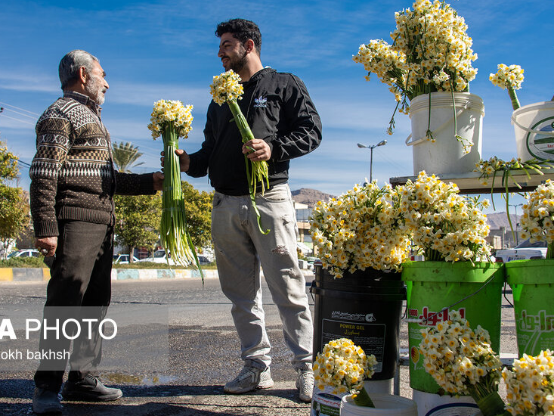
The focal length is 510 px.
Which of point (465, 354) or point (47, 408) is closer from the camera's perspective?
point (465, 354)

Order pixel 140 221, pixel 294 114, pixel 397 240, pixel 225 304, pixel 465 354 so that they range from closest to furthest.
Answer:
pixel 465 354 → pixel 397 240 → pixel 294 114 → pixel 225 304 → pixel 140 221

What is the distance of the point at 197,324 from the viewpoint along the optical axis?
627cm

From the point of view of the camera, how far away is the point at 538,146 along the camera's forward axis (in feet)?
8.04

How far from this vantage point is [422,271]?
214 centimetres

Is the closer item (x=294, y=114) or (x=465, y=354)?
(x=465, y=354)

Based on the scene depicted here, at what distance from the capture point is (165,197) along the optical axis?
3383 mm

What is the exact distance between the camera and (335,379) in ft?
6.15

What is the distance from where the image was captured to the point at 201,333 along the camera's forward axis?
550 centimetres

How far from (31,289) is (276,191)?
11634 millimetres

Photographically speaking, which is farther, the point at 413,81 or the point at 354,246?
the point at 413,81

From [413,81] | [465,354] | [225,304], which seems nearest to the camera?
[465,354]

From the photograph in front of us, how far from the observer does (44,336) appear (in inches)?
113

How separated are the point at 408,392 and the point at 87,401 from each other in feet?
6.30

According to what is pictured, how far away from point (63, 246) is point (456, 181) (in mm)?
2188

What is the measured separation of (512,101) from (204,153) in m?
2.06

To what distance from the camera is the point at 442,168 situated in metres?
2.60

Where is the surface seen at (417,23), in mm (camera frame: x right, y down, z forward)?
(755, -993, 2688)

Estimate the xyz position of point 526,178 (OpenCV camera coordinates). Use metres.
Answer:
(1.20, -0.14, 2.41)

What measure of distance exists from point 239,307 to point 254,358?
330 mm

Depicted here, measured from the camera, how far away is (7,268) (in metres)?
16.9

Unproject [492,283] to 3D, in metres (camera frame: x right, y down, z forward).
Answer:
(0.89, 0.31, 2.08)

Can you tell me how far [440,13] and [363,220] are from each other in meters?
1.25
